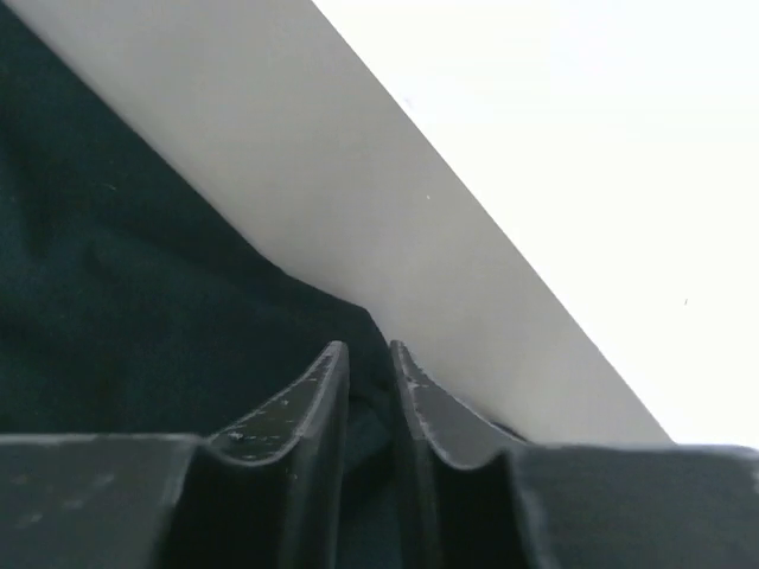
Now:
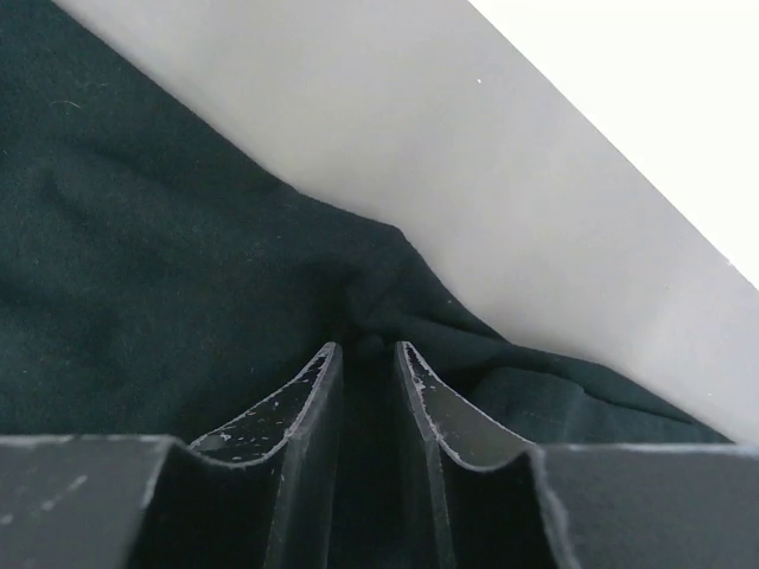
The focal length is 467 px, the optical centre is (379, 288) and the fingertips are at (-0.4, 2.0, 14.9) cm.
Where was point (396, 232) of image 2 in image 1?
[364, 312]
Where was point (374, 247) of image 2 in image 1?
[348, 321]
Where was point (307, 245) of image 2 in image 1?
[294, 320]
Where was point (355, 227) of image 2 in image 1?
[333, 305]
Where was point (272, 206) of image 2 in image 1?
[267, 284]
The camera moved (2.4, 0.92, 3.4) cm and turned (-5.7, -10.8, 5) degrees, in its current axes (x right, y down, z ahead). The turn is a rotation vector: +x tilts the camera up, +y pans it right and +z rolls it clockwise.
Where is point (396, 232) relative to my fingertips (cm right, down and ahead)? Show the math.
In image 1: (364, 312)
Lens distortion: small
With the camera's turn undone = (364, 312) rotated by (5.7, 10.8, -5) degrees = (453, 263)
Shift in x = 453 - 396 = 57 px
Pixels from centre = 453 - 379 = 74 px
Depth = (focal length · move right - pixels from centre · move ahead) / shift = (467 · 2.4 - 74 · 3.4) / 57 = (1120.8 - 251.6) / 57 = 869.2 / 57 = 15.2 cm
Right of the camera = (x - centre x) · depth / focal length = (396 - 379) · 15.2 / 467 = 0.6 cm
Down from the camera = (y - centre y) · depth / focal length = (232 - 288) · 15.2 / 467 = -1.8 cm
From the fingertips = (right, down, depth) - fingertips = (0.6, -1.8, 15.2) - (-0.4, 2.0, 14.9) = (1.0, -3.8, 0.3) cm
If I closed now, would that point be between the fingertips? no
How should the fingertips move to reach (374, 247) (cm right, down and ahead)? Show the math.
In image 1: (348, 321)
Lens distortion: small
With the camera's turn undone = (348, 321) rotated by (5.7, 10.8, -5) degrees = (437, 273)
Shift in x = 437 - 374 = 63 px
Pixels from centre = 437 - 379 = 58 px
Depth = (focal length · move right - pixels from centre · move ahead) / shift = (467 · 2.4 - 58 · 3.4) / 63 = (1120.8 - 197.2) / 63 = 923.6 / 63 = 14.7 cm
Right of the camera = (x - centre x) · depth / focal length = (374 - 379) · 14.7 / 467 = -0.2 cm
Down from the camera = (y - centre y) · depth / focal length = (247 - 288) · 14.7 / 467 = -1.3 cm
From the fingertips = (right, down, depth) - fingertips = (-0.2, -1.3, 14.7) - (-0.4, 2.0, 14.9) = (0.2, -3.3, -0.2) cm
If I closed now, would that point be between the fingertips? no
